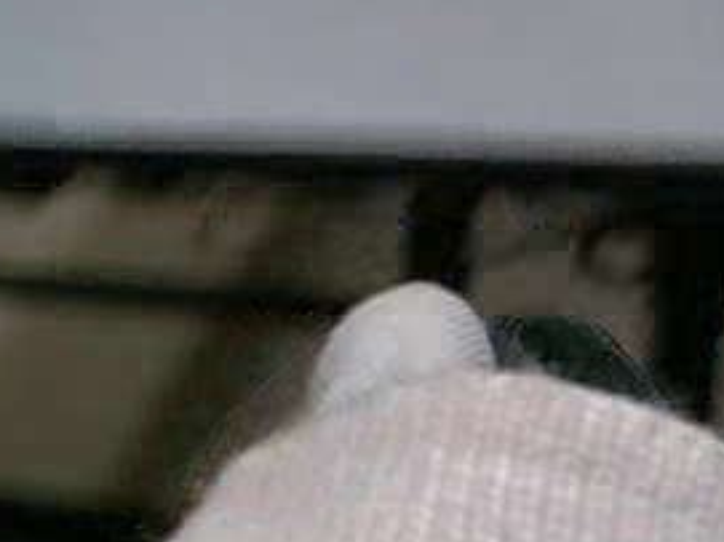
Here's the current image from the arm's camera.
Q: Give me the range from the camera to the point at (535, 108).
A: 298 mm.
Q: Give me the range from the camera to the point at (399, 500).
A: 60 mm.
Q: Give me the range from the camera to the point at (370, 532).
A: 60 mm.
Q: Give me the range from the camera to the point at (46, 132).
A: 315 mm.
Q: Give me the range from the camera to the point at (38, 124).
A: 317 mm.
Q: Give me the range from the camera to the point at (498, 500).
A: 59 mm.
